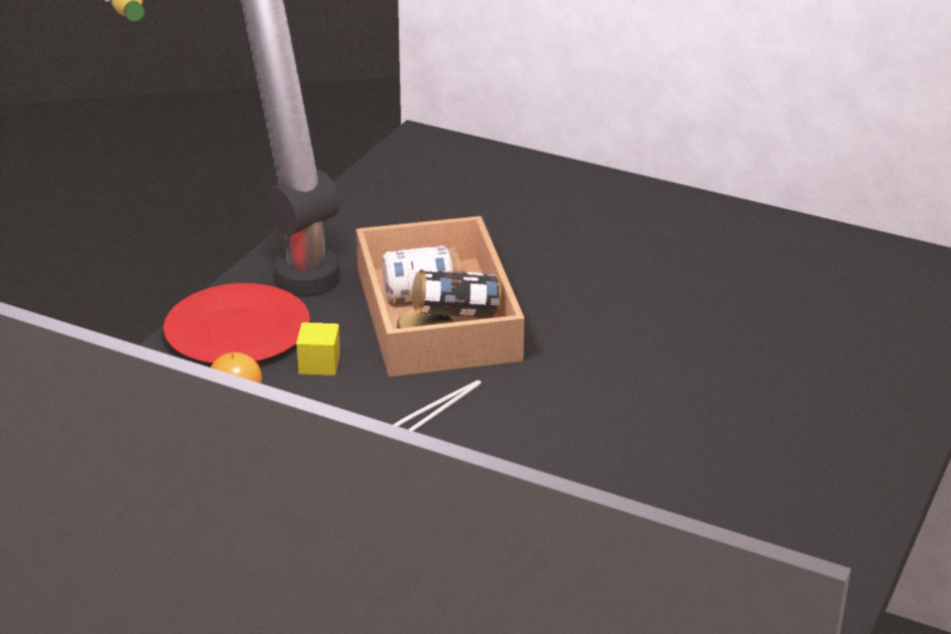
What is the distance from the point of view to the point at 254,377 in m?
2.34

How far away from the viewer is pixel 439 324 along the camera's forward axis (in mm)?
2409

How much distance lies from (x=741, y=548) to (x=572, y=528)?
0.18 m

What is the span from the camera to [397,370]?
7.965ft

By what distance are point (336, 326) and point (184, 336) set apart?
0.24m

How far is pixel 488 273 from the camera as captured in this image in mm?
2606

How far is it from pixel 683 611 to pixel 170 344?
3.387ft

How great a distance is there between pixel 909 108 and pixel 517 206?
0.66 m

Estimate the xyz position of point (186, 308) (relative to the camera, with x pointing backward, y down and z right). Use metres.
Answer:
(-2.552, -0.013, -0.439)

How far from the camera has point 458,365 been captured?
2444 millimetres

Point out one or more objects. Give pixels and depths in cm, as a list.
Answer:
- block [318, 349]: 240.9 cm

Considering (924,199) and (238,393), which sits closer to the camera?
(238,393)

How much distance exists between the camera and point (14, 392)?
2.04 meters

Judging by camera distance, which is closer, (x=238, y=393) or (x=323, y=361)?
(x=238, y=393)

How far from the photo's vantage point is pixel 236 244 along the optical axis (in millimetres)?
4298

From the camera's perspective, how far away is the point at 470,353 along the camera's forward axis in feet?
8.00

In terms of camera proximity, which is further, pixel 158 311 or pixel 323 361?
pixel 158 311

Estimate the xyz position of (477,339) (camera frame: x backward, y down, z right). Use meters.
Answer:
(-2.427, 0.032, 0.004)
